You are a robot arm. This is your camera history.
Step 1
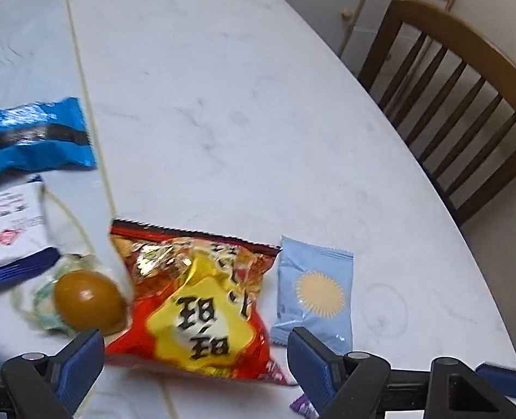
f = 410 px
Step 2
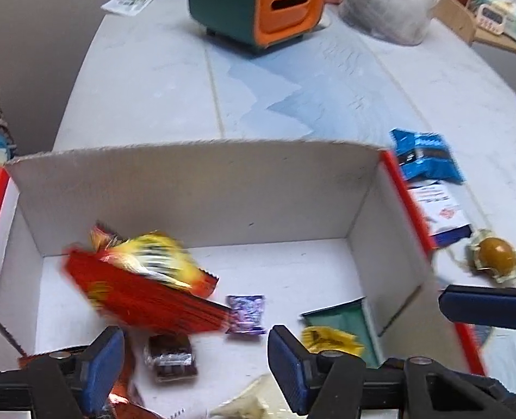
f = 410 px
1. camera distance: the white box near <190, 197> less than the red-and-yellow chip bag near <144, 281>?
No
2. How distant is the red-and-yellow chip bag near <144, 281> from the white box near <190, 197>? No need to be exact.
0.10 m
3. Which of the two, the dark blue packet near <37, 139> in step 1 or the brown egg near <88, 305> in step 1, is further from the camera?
The dark blue packet
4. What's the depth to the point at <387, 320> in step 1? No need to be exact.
0.29 m
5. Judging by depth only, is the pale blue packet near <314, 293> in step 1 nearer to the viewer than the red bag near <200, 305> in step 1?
No
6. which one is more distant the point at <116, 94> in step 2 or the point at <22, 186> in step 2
The point at <116, 94> in step 2
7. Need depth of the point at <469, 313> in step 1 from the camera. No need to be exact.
0.32 m
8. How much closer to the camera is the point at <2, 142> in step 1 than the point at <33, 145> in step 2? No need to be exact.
0.95 m
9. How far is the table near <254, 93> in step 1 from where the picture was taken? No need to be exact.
0.40 m
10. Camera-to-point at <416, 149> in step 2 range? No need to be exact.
0.44 m
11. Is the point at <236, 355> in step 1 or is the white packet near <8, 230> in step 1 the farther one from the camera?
The white packet near <8, 230> in step 1
